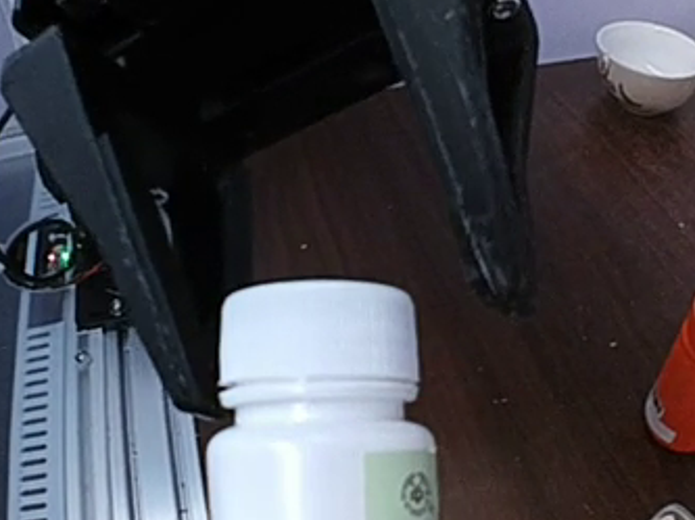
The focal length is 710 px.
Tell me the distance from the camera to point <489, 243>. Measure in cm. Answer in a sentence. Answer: The image puts point <489, 243> at a depth of 9.5 cm.
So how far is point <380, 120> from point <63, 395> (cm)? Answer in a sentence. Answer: The distance from point <380, 120> to point <63, 395> is 39.2 cm.
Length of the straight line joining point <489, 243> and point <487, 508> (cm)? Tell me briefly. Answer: Straight-line distance, point <489, 243> to point <487, 508>: 33.9 cm.
